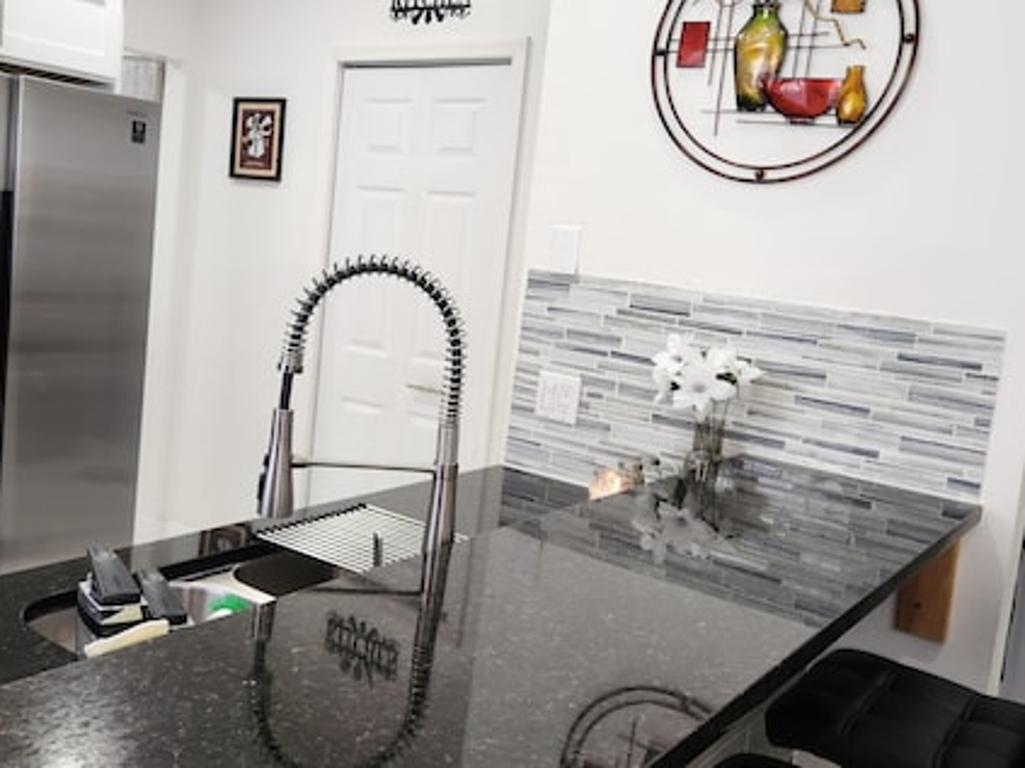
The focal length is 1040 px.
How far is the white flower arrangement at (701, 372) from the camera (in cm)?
206.2
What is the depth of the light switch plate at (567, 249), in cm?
241.0
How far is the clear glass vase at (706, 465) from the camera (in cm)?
208.6
